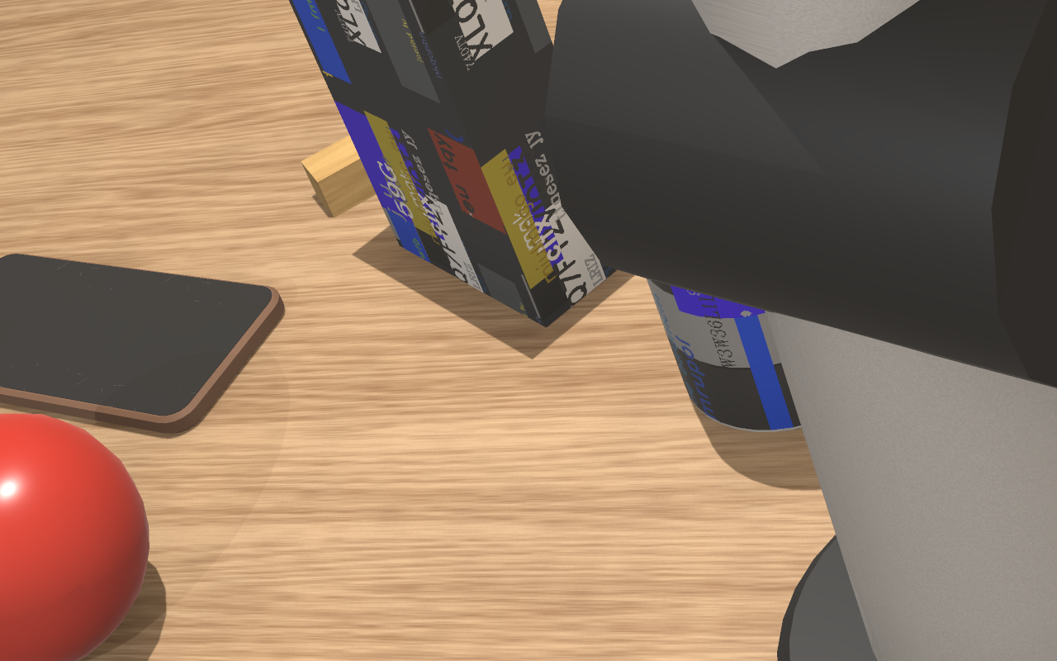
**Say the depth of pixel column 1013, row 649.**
~461 mm

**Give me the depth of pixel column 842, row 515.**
~459 mm

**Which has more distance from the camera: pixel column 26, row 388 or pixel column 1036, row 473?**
Pixel column 26, row 388

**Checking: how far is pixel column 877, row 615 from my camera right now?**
~478 mm

